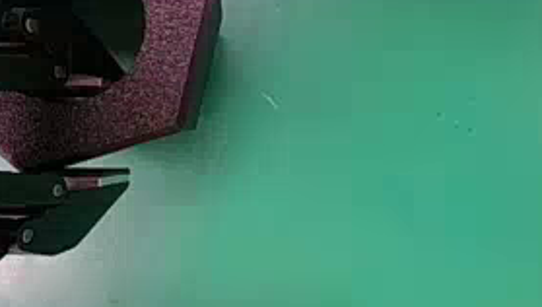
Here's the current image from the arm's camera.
Input: I'd like the distance from the camera to the surface at (406,239).
Output: 11.3 inches
Input: How far apart are the surface at (401,195) and the surface at (80,278) in real space, point to point?
Output: 8.9 inches
Input: Length of the straight line joining the surface at (204,214) and the surface at (467,255)?
Output: 7.2 inches
Input: Would the surface at (451,158) be more than 6 inches from the camera in this shot? (yes/no)
Output: yes
Input: What's the 3D distance the surface at (521,296) to the surface at (406,239)?
Output: 3.6 inches
